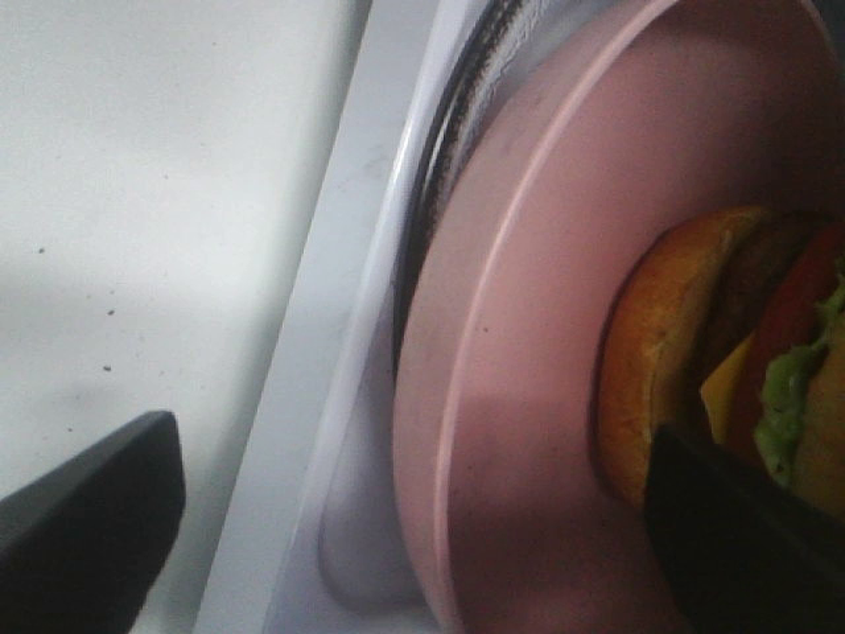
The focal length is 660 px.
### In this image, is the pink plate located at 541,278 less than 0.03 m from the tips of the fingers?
No

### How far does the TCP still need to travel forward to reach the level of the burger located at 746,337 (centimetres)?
Close to 5.5 cm.

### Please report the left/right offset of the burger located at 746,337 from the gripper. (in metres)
Roughly 0.085 m to the right.

